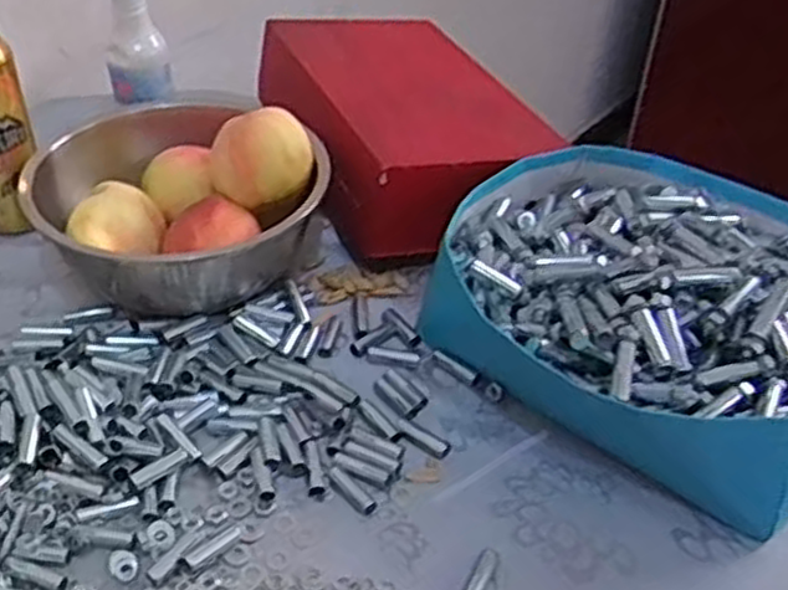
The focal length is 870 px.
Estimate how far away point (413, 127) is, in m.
0.741
